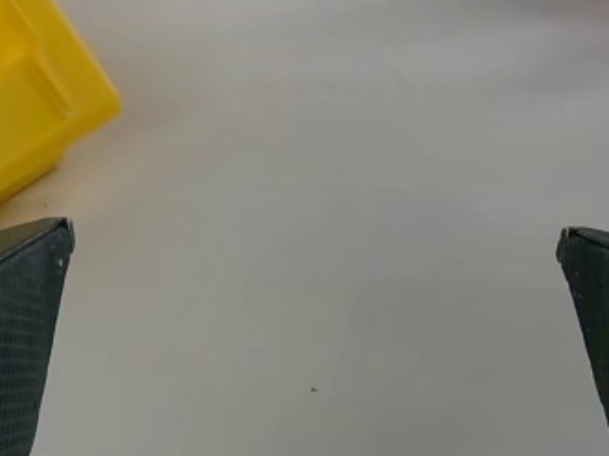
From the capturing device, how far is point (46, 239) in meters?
0.088

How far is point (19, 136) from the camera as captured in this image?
0.199 meters

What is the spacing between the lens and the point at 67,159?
0.233 meters

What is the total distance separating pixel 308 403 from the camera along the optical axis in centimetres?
15.8

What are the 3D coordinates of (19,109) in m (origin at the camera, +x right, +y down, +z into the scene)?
(-0.081, -0.034, 0.200)

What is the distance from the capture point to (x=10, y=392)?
0.075 m

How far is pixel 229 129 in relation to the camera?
0.786 ft

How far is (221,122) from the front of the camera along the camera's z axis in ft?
0.800

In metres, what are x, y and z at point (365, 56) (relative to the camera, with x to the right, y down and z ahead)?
(0.022, -0.064, 0.269)

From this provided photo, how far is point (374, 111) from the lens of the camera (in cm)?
24.1

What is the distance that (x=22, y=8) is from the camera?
0.208m

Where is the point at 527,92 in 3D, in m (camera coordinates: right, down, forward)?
(0.073, -0.045, 0.241)
